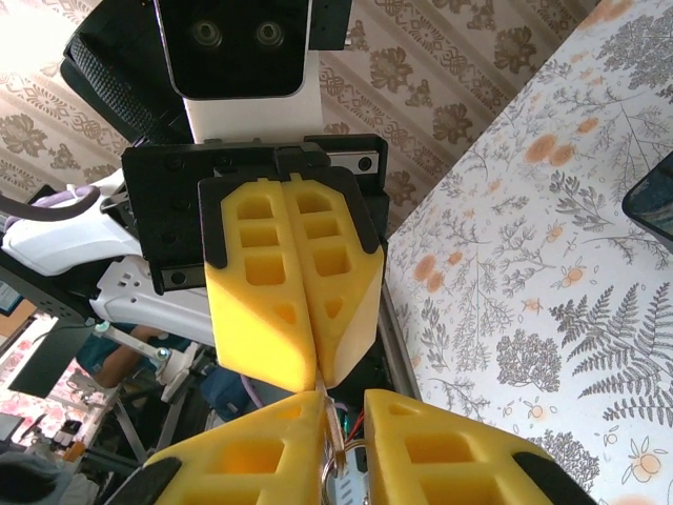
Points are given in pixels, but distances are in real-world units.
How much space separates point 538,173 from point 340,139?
14.74 inches

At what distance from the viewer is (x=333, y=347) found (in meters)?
0.10

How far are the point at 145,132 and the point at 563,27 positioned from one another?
2.210 ft

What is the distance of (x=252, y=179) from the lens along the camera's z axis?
5.19 inches

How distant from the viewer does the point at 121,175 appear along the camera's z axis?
1.040 ft

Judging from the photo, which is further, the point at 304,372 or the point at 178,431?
the point at 178,431

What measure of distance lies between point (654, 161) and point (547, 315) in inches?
6.28

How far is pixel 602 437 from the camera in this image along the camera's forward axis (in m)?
0.27

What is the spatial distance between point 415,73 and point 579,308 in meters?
0.46

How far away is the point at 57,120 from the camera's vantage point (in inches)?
24.75

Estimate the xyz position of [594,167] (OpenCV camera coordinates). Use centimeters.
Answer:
(25.0, -8.3, 39.8)

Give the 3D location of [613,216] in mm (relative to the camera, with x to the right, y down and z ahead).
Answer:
(238, -31, 353)

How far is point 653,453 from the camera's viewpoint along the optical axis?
244mm

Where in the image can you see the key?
[337,426]

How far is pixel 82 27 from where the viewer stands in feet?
0.58

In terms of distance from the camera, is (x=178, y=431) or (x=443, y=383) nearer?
(x=443, y=383)

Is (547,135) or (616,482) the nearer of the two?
(616,482)

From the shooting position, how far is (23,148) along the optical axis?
2.112 feet
